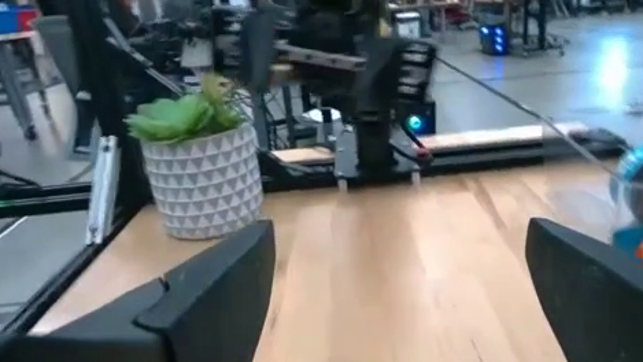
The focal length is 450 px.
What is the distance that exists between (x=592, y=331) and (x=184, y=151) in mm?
484

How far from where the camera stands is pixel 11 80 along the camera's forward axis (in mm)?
4321

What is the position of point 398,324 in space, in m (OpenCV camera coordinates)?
(0.065, 0.120, 0.376)

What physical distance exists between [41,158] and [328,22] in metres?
4.075

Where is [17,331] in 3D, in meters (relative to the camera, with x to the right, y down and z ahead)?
(-0.276, 0.136, 0.439)

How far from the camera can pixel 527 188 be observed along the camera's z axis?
578 millimetres

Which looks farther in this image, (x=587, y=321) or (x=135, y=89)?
(x=135, y=89)

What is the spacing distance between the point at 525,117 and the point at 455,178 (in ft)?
10.616

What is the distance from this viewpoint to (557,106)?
11.809 ft

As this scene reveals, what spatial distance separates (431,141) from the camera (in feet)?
2.543

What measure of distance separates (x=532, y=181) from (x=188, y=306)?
612 mm

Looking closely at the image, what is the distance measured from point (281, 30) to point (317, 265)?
242mm

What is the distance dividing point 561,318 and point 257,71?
0.319 m

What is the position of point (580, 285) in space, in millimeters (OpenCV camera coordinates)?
(49, 20, 81)

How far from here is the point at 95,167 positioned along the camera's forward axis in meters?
0.636

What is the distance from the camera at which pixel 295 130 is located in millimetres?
3230

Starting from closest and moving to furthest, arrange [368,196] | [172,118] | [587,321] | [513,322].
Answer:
1. [587,321]
2. [513,322]
3. [172,118]
4. [368,196]

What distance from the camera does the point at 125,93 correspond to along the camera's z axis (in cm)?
63.1

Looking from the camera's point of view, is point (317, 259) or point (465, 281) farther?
point (317, 259)

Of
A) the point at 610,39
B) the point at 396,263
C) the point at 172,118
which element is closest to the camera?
the point at 396,263

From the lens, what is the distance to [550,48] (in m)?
5.570

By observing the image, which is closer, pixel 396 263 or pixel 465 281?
pixel 465 281

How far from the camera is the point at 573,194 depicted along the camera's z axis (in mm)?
476
